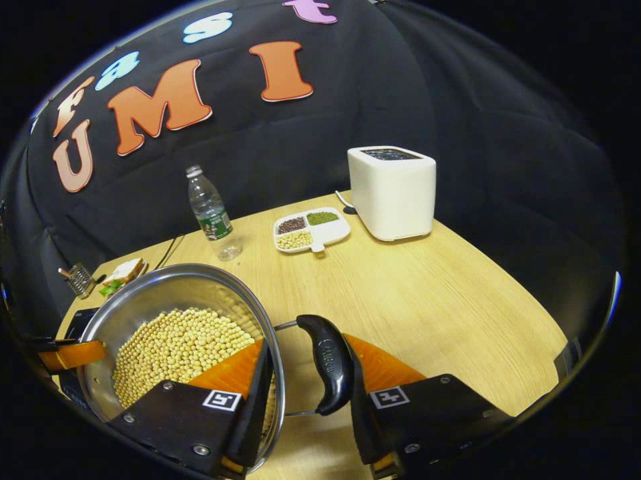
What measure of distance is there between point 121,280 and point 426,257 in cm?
67.8

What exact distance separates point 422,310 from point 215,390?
0.26 m

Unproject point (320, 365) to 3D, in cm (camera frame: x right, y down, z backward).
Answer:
(0.2, 7.6, -9.6)

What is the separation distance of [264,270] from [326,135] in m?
0.53

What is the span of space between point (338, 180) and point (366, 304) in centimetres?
55.2

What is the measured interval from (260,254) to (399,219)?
28.4 centimetres

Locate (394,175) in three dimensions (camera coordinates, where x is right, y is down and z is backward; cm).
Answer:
(11.6, -11.4, -30.5)

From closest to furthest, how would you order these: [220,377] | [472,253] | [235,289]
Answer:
[220,377]
[235,289]
[472,253]

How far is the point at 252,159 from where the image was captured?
23.48 inches

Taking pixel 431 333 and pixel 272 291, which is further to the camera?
pixel 272 291

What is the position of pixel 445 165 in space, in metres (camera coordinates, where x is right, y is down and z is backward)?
(0.469, -0.314, -0.648)

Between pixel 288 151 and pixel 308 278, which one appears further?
pixel 288 151

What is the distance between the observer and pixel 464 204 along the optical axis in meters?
0.65

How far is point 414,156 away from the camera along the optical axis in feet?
1.10

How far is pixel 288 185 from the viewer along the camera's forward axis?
2.229ft

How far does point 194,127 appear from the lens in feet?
1.56

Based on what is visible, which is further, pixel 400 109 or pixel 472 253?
pixel 400 109

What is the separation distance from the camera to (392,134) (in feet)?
2.10

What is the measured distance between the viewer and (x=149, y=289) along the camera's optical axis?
188mm

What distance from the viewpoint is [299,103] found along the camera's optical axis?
21.06 inches

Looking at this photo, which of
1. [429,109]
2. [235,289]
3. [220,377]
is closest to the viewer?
[220,377]

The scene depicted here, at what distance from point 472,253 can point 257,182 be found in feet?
2.05

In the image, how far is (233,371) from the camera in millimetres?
87
